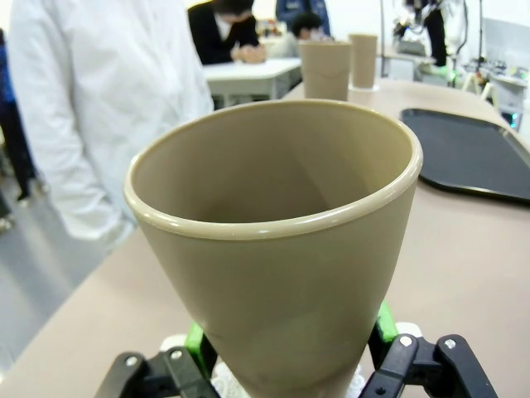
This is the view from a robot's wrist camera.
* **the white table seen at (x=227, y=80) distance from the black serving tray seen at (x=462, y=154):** 962 millimeters.
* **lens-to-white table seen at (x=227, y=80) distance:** 1138 millimeters.
